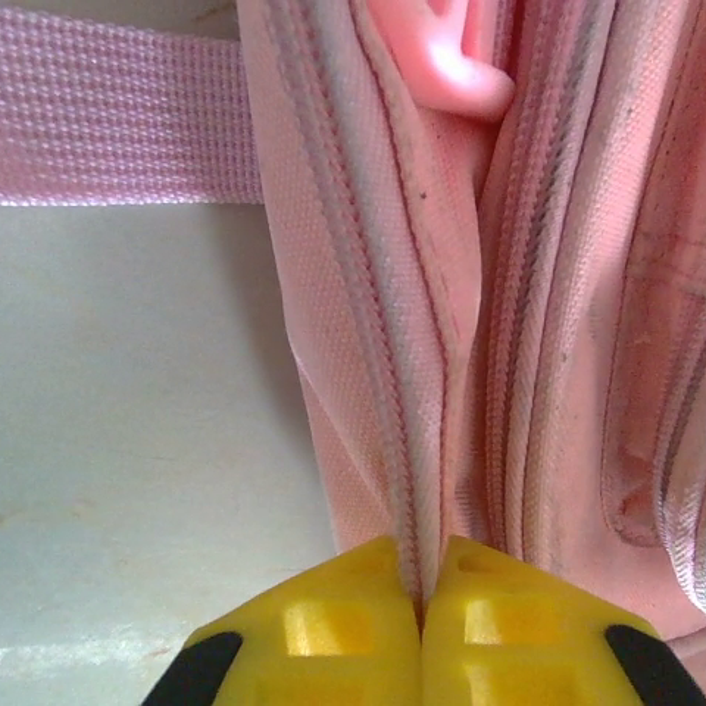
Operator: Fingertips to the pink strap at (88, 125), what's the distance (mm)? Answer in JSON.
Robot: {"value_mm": 83}
